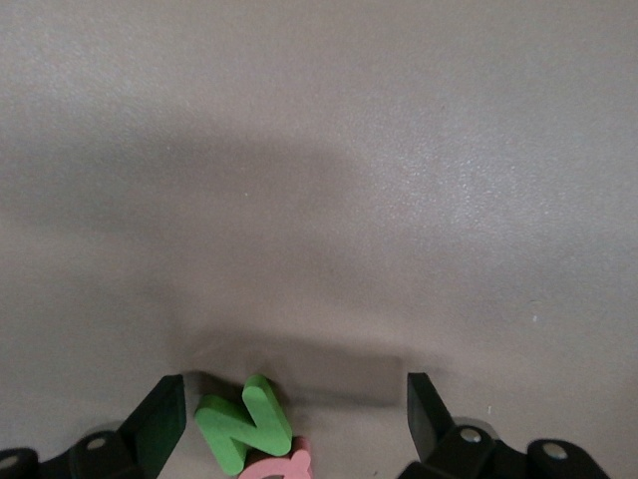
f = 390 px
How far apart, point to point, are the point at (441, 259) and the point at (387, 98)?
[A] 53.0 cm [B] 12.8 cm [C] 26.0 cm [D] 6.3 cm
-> D
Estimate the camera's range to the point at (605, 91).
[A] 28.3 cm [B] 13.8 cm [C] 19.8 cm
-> B
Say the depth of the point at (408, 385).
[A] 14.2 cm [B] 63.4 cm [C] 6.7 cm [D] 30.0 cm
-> A
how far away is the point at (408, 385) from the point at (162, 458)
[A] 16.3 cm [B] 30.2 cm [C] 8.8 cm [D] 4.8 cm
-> C
